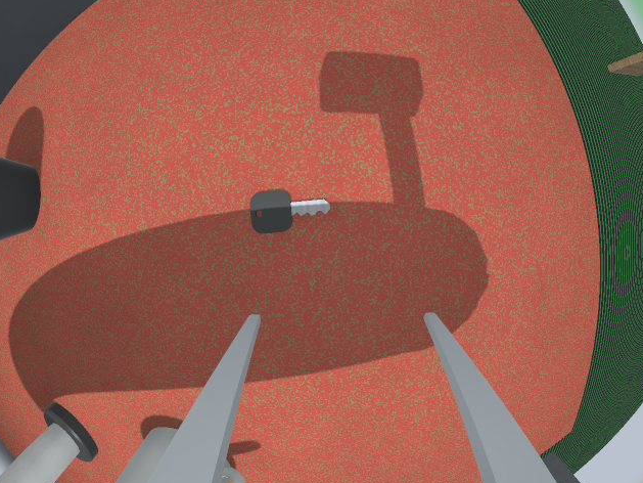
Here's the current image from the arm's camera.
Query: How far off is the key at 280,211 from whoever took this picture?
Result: Depth: 14.6 centimetres.
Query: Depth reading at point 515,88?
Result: Roughly 13.9 centimetres.
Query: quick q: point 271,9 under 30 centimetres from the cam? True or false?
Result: true
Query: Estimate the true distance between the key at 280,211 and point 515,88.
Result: Best guess: 19.3 centimetres.
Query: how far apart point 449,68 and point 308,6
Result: roughly 10.3 centimetres
